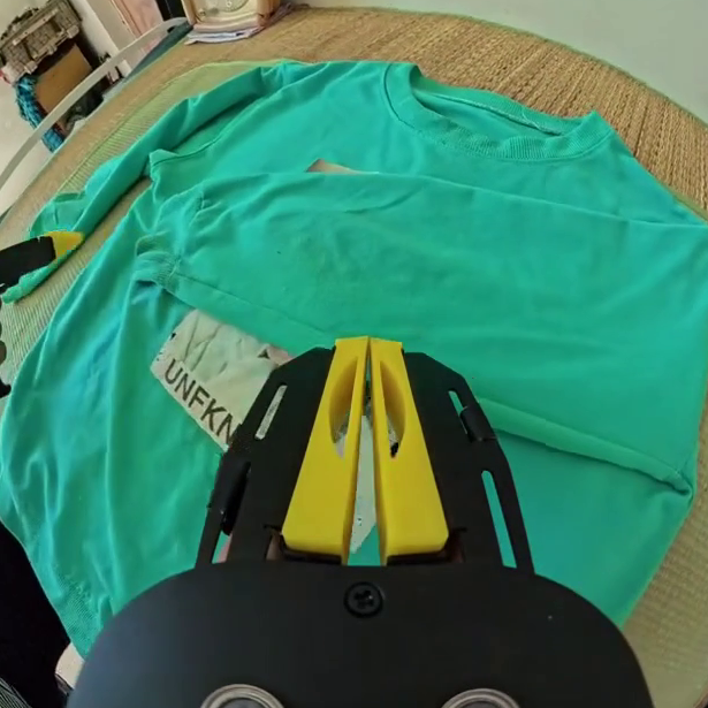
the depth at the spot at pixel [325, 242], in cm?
It's about 22.5 centimetres away.
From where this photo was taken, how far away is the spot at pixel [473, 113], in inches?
Roughly 9.4 inches from the viewpoint.
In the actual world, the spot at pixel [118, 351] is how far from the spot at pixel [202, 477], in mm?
I get 137 millimetres.
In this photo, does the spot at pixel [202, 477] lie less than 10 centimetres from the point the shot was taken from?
No.
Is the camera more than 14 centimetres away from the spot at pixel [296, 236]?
Yes.
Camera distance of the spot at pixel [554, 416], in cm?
Approximately 16.9 centimetres.
